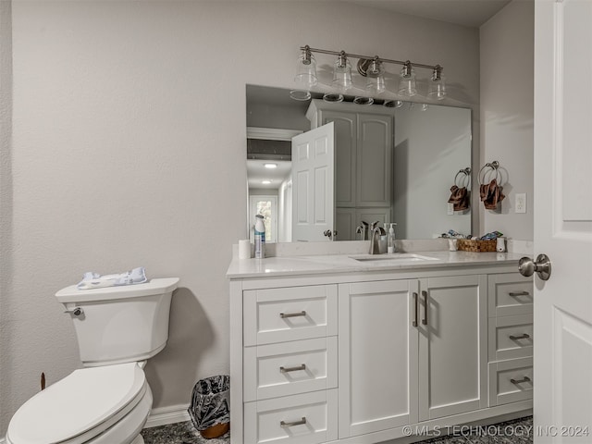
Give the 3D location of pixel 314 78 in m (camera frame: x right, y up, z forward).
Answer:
(0.10, 0.83, 1.76)

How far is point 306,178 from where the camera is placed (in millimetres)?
1862

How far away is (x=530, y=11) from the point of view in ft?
6.08

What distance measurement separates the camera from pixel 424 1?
1951 millimetres

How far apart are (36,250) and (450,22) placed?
9.55 ft

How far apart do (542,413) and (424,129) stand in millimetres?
1751

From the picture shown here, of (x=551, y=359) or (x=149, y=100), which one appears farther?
(x=149, y=100)

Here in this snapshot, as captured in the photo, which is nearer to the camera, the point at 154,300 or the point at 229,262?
the point at 154,300

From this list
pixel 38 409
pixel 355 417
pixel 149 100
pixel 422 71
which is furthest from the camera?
pixel 422 71

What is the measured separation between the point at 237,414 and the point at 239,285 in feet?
1.76

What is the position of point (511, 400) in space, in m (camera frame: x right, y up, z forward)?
(1.15, -0.95, 1.62)

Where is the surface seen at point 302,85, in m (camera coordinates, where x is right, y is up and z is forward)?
(0.04, 0.83, 1.86)

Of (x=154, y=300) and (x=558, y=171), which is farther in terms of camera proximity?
(x=154, y=300)

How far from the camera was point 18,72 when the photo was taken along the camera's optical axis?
4.95ft

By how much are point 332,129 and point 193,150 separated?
84 centimetres

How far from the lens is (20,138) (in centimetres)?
151

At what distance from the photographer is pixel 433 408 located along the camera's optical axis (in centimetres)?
149

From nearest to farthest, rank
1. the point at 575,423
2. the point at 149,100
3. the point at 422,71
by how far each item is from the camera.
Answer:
the point at 575,423
the point at 149,100
the point at 422,71

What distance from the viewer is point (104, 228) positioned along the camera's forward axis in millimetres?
1610

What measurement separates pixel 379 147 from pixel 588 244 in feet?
4.87

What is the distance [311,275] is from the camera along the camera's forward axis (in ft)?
4.43

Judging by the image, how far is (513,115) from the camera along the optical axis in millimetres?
1961

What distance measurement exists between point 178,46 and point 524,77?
2079 mm
